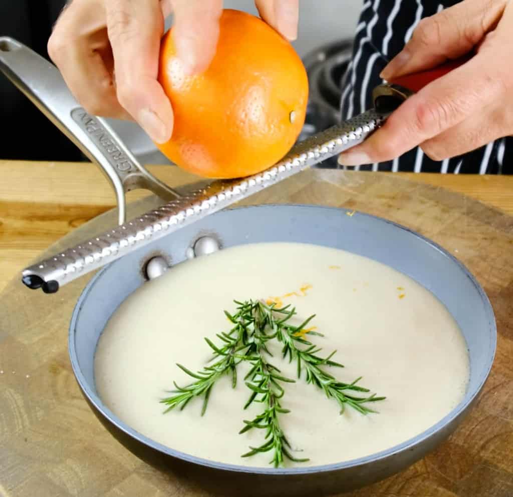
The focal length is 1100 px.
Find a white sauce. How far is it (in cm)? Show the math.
Location: (346, 320)
Opposite edges: (97, 353), (467, 353)
Size in the image = 467 − 97 = 370 px
True size ≈ 19.0 cm
Depth = focal length × true size ÷ size in the image = 1100 × 19.0 ÷ 370 = 56.5 cm
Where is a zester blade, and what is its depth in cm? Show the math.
Location: (196, 207)
Opposite edges: (24, 284), (389, 112)
Size in the image = √((389 − 24)² + (284 − 112)²) = 403 px
True size ≈ 19.8 cm
Depth = focal length × true size ÷ size in the image = 1100 × 19.8 ÷ 403 = 54.0 cm
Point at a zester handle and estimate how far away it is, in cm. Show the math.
Location: (428, 74)
Opposite edges: (391, 83), (471, 58)
Size in the image = √((471 − 391)² + (83 − 58)²) = 84 px
True size ≈ 5.0 cm
Depth = focal length × true size ÷ size in the image = 1100 × 5.0 ÷ 84 = 65.5 cm
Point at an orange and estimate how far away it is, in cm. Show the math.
Location: (235, 101)
Opposite edges: (198, 174), (271, 27)
Size in the image = √((271 − 198)² + (174 − 27)²) = 164 px
True size ≈ 7.5 cm
Depth = focal length × true size ÷ size in the image = 1100 × 7.5 ÷ 164 = 50.3 cm
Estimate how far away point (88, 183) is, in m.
0.774
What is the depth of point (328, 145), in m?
0.568
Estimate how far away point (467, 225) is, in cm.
71.2
